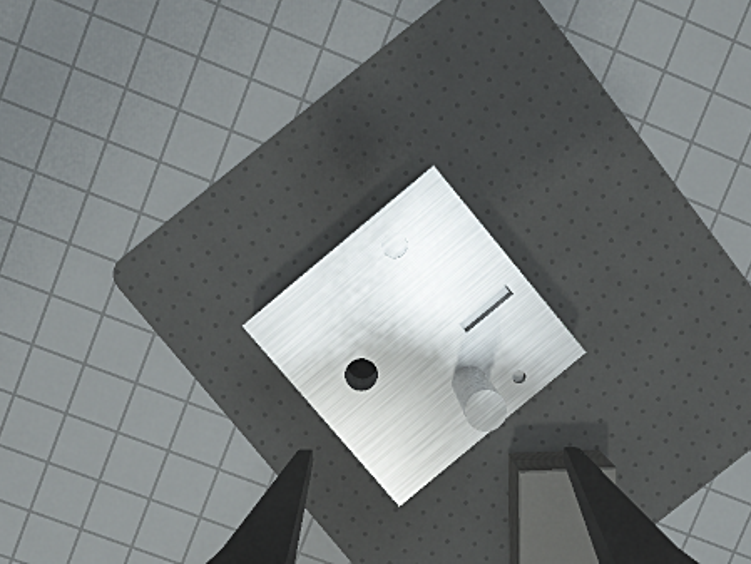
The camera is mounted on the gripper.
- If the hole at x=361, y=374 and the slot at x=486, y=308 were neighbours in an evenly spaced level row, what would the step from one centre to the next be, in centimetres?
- Approximately 6.8 centimeters.
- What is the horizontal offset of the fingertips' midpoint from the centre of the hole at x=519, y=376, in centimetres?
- Approximately 5.1 centimeters.
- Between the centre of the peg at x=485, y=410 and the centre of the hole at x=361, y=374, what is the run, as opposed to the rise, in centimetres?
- Approximately 5.2 centimeters.
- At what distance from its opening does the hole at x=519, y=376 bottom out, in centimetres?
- Approximately 0.4 centimeters.
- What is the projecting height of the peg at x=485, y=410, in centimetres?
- Approximately 3.9 centimeters.
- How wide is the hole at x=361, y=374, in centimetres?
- Approximately 1.6 centimeters.
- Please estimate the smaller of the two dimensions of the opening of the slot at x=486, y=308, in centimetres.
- Approximately 0.6 centimeters.
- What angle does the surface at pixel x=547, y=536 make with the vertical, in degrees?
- Approximately 90 deg.
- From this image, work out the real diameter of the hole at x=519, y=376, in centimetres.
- Approximately 0.7 centimeters.
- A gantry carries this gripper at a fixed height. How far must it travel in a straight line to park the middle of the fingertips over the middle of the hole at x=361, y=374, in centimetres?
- Approximately 2.6 centimeters.
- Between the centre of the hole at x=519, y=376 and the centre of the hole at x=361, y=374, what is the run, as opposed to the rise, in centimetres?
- Approximately 7.6 centimeters.
